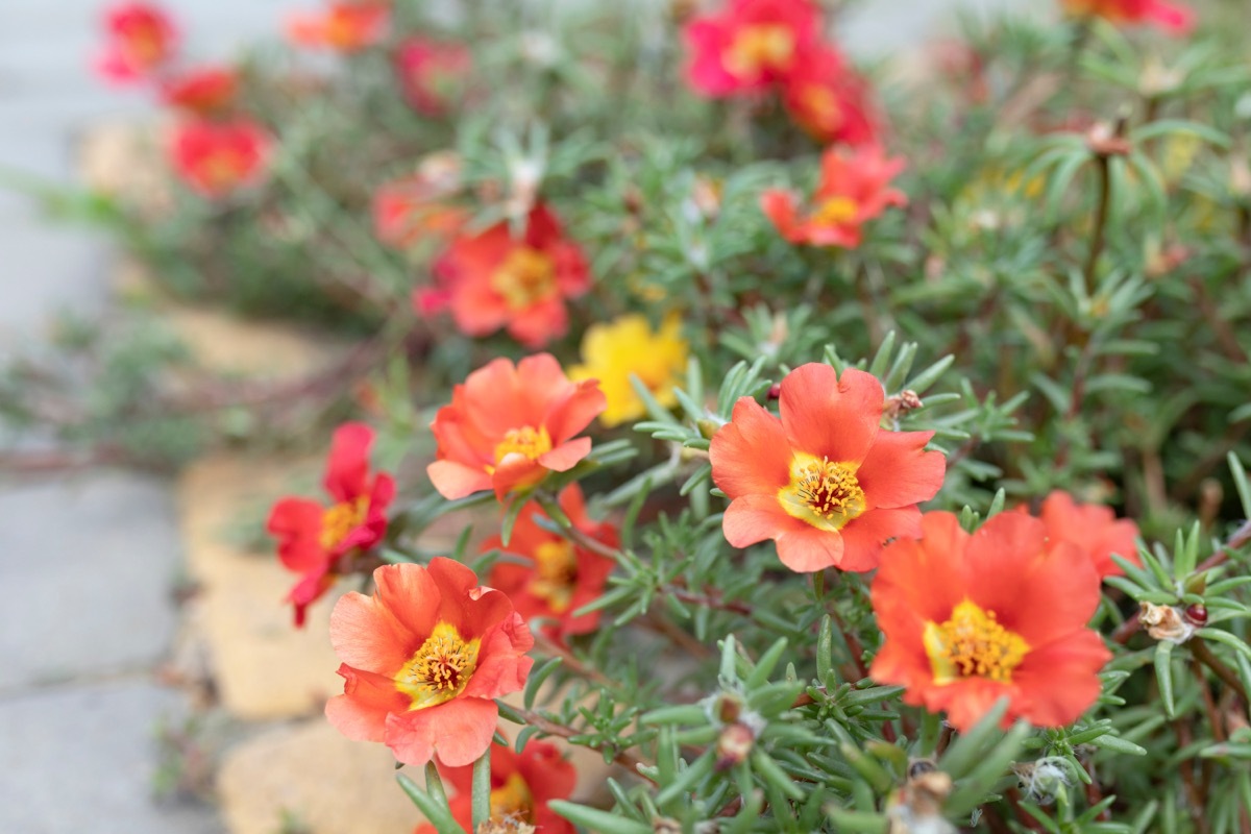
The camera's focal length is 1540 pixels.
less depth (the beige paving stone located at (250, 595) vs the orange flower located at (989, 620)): orange flower
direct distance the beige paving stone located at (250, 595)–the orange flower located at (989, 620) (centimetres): 22.9
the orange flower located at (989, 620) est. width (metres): 0.043
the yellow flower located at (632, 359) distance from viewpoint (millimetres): 404
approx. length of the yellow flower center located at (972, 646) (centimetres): 1.9
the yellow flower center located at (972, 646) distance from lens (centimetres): 27.4
